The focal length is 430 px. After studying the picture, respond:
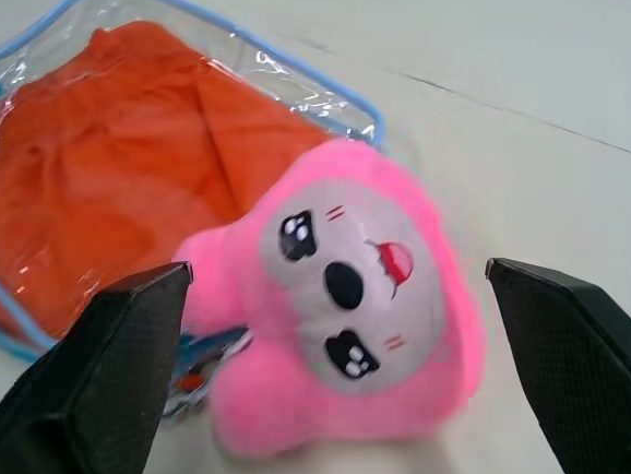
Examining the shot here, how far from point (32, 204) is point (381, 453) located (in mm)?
189

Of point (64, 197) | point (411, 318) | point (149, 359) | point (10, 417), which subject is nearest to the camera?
point (10, 417)

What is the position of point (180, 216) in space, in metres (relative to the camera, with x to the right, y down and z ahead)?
(-0.063, -0.009, 0.203)

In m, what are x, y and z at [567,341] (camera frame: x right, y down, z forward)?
(0.042, 0.017, 0.071)

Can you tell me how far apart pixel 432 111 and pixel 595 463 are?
0.766 feet

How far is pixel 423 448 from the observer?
0.14 m

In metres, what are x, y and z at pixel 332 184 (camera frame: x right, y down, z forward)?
(0.005, -0.017, 0.135)

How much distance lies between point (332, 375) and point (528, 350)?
0.192ft

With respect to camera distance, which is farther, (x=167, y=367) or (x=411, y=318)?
(x=411, y=318)

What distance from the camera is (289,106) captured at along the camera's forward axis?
26.5 cm

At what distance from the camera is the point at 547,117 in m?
0.25

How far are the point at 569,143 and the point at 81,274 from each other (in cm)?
25.6

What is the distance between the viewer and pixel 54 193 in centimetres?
20.7

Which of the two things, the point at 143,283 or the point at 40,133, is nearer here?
the point at 143,283

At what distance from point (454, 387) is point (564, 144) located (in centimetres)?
17.4

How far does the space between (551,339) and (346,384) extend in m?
0.07

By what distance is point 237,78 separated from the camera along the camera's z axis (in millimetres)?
273

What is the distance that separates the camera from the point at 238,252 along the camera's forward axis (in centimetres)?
14.1

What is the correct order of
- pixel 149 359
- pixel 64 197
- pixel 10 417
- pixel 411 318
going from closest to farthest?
1. pixel 10 417
2. pixel 149 359
3. pixel 411 318
4. pixel 64 197

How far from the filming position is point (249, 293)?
0.455 feet

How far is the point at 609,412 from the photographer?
0.200ft

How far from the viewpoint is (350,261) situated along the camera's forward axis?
0.12 metres

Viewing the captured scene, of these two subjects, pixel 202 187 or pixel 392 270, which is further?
pixel 202 187
